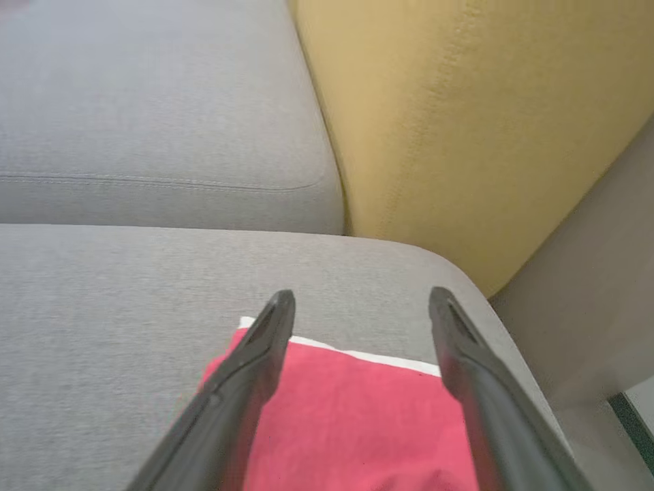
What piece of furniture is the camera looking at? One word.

Sofa

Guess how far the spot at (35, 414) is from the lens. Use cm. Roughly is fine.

17

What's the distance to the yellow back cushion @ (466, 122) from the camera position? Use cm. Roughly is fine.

34

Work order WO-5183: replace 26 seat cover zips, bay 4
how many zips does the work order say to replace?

26 zips

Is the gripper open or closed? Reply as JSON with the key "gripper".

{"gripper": "open"}

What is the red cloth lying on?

The red cloth is lying on the grey seat.

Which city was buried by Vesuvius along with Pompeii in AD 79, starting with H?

Herculaneum

